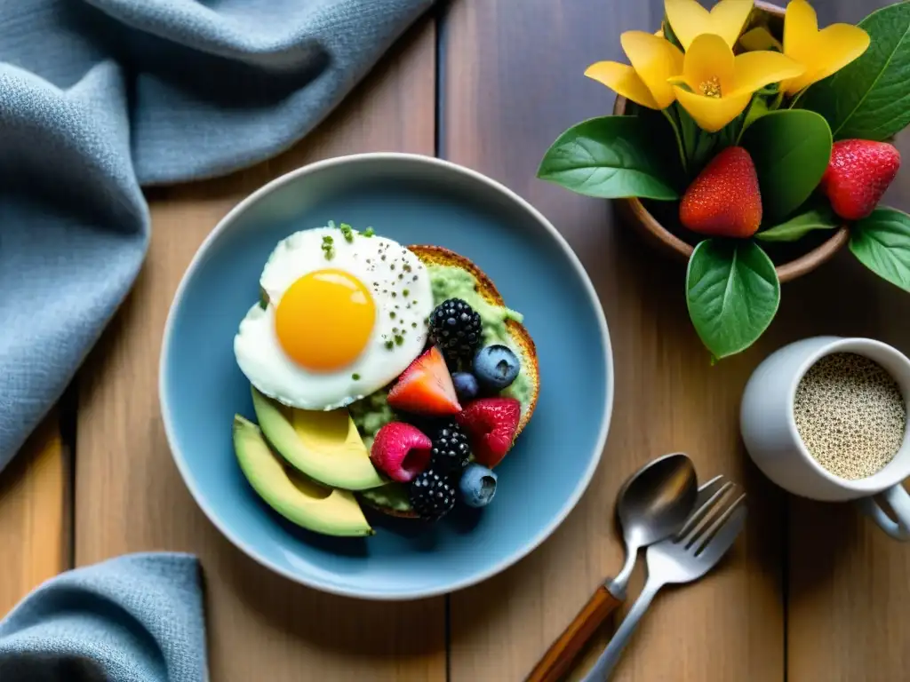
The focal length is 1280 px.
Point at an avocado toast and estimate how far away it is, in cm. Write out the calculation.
Pixel: (379, 380)
Edges: (330, 533), (419, 247)
Size in the image = sqrt((419 - 330)^2 + (533 - 247)^2) = 300 px
True size: about 14.3 cm
Distance from the camera = focal length * true size / size in the image = 1280 * 14.3 / 300 = 61.0 cm
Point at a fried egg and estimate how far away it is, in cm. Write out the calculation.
Pixel: (334, 318)
Edges: (251, 382), (416, 257)
Size in the image = sqrt((416 - 251)^2 + (382 - 257)^2) = 207 px
True size: about 9.9 cm
Distance from the camera = focal length * true size / size in the image = 1280 * 9.9 / 207 = 61.2 cm
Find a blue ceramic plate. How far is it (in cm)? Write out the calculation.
Pixel: (401, 219)
Edges: (171, 306), (604, 438)
Size in the image = sqrt((604 - 171)^2 + (438 - 306)^2) = 453 px
True size: about 22.3 cm
Distance from the camera = focal length * true size / size in the image = 1280 * 22.3 / 453 = 63.0 cm
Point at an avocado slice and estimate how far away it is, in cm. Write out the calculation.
Pixel: (294, 489)
Edges: (234, 442), (369, 535)
Size in the image = sqrt((369 - 234)^2 + (535 - 442)^2) = 164 px
True size: about 7.8 cm
Distance from the camera = focal length * true size / size in the image = 1280 * 7.8 / 164 = 60.9 cm
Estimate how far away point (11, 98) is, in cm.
60.4
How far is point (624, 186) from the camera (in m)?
0.59
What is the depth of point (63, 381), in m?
0.62
